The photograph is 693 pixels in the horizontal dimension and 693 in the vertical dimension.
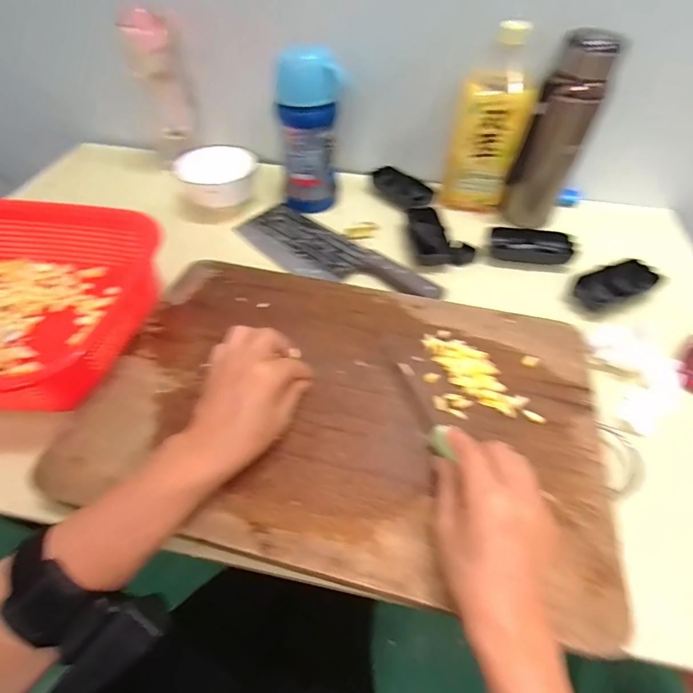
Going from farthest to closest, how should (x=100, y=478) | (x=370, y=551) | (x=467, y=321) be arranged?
(x=467, y=321) → (x=100, y=478) → (x=370, y=551)

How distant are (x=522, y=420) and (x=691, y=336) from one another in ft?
0.815

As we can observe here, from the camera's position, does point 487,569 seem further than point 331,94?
No

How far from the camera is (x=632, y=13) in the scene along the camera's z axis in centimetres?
68.3

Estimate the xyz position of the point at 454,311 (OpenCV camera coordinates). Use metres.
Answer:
(0.115, -0.037, 0.428)

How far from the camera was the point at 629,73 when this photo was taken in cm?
71.3

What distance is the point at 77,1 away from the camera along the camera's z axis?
735 mm

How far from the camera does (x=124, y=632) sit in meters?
0.246

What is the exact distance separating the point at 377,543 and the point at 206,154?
0.561 metres

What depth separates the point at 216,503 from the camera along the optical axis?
30.0 cm

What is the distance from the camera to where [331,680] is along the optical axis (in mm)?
494

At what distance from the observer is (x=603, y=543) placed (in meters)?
0.288

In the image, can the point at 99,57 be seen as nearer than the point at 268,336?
No

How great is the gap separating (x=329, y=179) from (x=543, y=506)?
0.490 metres

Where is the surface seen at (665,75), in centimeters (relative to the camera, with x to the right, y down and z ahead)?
(55.2, -47.0, 69.5)

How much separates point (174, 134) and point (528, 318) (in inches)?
24.50

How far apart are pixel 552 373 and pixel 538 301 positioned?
4.94 inches

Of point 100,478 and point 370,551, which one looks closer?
point 370,551

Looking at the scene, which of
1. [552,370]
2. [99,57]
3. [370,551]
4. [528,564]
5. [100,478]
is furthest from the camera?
[99,57]

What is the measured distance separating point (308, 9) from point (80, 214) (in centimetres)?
57.4

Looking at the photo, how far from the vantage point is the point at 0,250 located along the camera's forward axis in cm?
51.9

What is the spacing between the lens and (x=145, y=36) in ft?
1.707

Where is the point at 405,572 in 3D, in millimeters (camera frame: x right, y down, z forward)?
(40, 153, 272)
